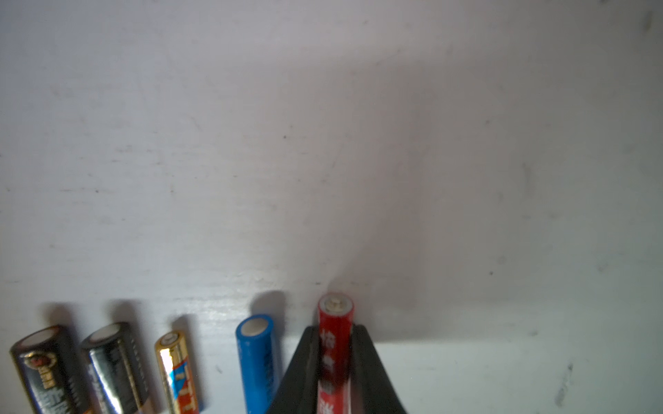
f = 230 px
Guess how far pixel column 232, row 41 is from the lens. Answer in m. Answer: Roughly 0.073 meters from the viewpoint.
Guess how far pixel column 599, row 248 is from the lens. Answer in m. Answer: Roughly 0.087 meters from the viewpoint.
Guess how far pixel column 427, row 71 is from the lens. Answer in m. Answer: Roughly 0.075 meters from the viewpoint.
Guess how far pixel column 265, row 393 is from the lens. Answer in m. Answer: Roughly 0.087 meters from the viewpoint.
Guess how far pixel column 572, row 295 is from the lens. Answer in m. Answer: Roughly 0.091 meters from the viewpoint.
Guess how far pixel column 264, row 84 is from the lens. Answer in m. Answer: Roughly 0.075 meters from the viewpoint.
